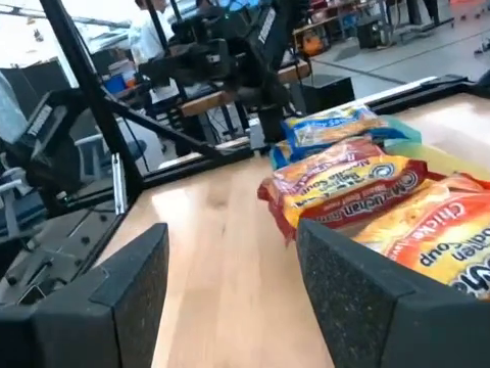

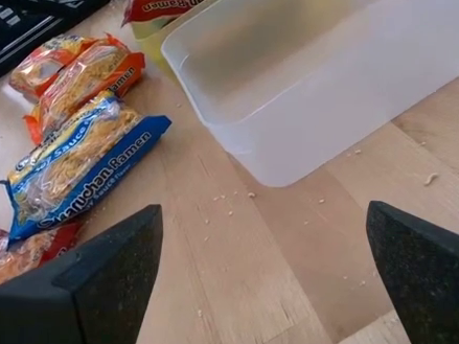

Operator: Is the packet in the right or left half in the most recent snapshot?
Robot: left
